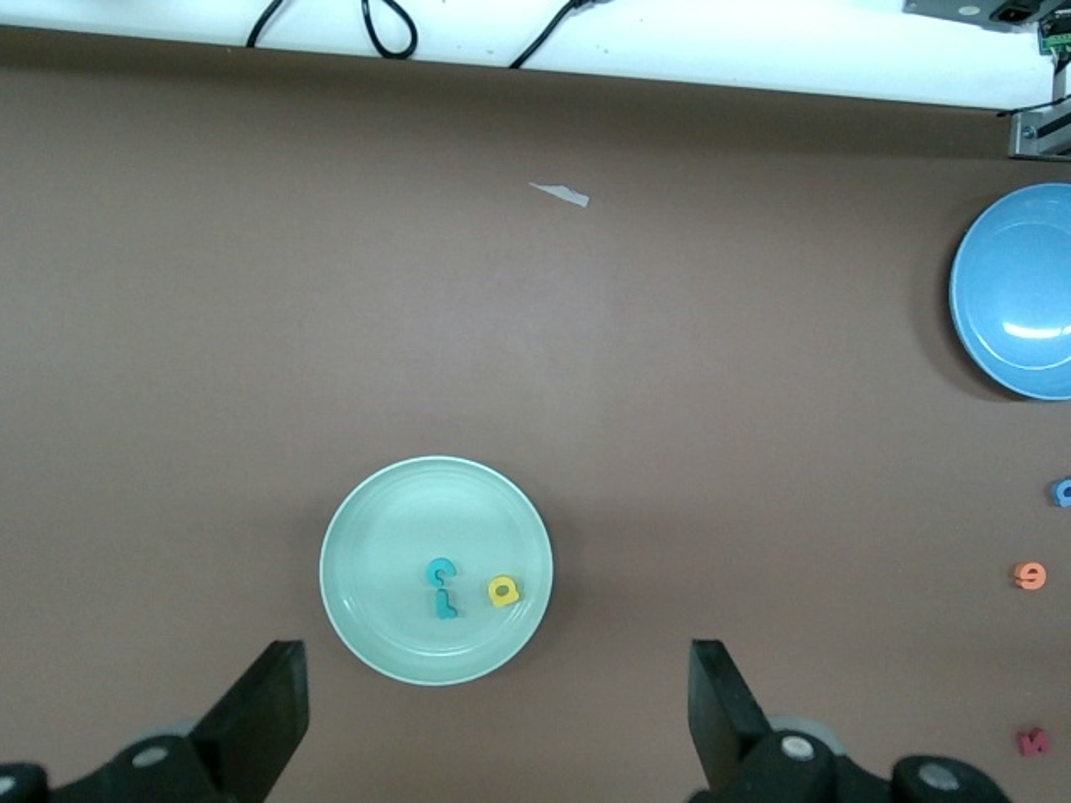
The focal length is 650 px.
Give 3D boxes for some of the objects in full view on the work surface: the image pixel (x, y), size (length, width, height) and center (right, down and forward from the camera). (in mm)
- mint green plate: [379, 598]; [194, 193, 20]; [-85, 147, 568] mm

